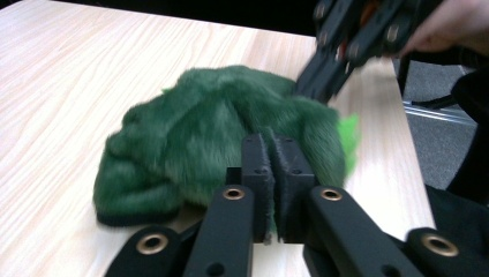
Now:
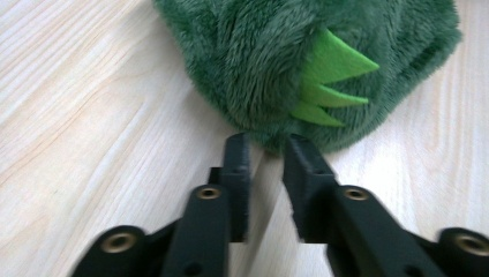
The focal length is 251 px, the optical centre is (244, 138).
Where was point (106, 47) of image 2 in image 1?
[67, 202]
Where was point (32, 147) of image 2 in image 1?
out of view
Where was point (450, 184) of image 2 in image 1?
out of view
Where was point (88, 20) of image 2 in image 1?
[53, 176]
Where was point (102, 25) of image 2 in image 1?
[64, 180]
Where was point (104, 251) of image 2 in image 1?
on the gripper
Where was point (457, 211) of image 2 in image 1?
out of view
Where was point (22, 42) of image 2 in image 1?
out of view
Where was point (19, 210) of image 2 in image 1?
out of view
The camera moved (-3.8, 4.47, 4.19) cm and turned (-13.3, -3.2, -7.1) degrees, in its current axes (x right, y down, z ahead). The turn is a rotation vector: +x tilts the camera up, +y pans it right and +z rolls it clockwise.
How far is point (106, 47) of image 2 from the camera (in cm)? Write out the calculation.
Match in image 1: (67, 202)
Lens distortion: small
Without the rotation = (67, 202) rotated by (13.3, 3.2, 7.1) degrees = (88, 121)
Shift in y = 121 − 47 = 74 px
Pixels from centre = 121 − 138 = -17 px
Depth = (focal length × move down − pixels from centre × move ahead) / shift = (251 × 4.47 − (-17) × 4.19) / 74 = (1121.97 − (-71.23)) / 74 = 1193.2 / 74 = 16.1 cm
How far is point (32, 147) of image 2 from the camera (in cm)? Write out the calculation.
Match in image 1: out of view, so can't triangulate
Estimated depth ≈ 12.7 cm
